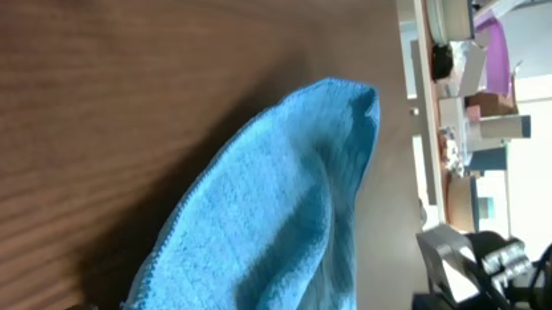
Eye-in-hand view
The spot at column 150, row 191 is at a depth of 0.20 m.
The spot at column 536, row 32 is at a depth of 2.70 m.
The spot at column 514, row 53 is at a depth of 2.80 m.
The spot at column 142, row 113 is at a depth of 0.20 m.
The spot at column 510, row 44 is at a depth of 2.78 m.
